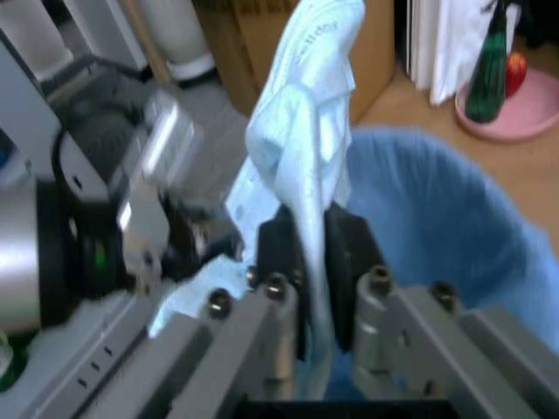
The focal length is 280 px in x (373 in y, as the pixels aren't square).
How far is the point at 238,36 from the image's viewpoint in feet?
2.691

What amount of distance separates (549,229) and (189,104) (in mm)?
1196

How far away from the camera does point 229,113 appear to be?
1086mm

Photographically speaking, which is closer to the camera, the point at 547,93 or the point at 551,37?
the point at 547,93

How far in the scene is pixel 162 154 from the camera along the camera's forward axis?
16.8cm

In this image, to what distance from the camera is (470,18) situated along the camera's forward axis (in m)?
0.652

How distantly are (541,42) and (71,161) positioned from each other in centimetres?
113.0

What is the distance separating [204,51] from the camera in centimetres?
121.4

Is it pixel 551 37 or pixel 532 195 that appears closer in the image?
pixel 532 195

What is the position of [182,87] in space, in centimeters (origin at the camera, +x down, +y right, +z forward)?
(-44.7, -46.0, 135.1)

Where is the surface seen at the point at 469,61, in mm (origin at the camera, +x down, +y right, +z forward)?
(-286, 490, 707)

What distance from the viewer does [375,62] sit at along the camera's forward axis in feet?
2.660

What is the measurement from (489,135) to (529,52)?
0.962 ft

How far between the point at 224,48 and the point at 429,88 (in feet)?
2.092

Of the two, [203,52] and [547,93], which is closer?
[547,93]

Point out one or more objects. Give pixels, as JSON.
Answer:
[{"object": "bin", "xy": [437, 236]}, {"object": "wad", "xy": [302, 147]}]

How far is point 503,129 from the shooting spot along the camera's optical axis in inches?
24.56

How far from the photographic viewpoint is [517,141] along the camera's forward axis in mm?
613
